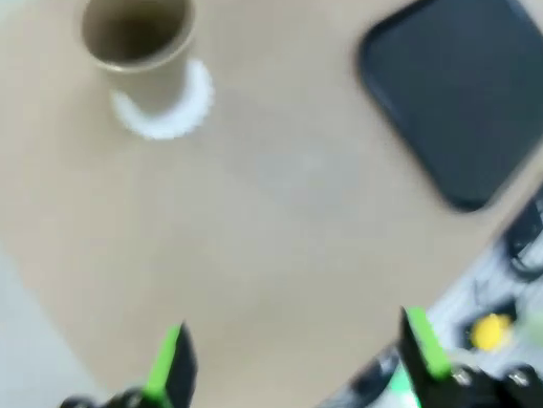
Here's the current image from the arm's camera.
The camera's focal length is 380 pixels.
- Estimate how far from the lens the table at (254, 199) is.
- 38.8 cm
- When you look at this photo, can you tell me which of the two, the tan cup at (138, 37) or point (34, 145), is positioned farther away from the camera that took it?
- Point (34, 145)
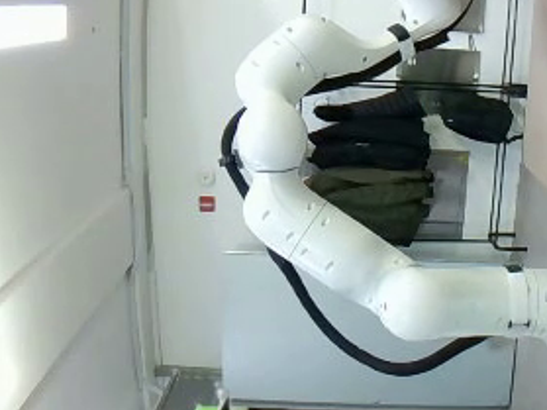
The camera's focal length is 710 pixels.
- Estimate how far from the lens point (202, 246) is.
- 464.8 cm
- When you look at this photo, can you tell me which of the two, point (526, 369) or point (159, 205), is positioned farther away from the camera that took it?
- Point (159, 205)
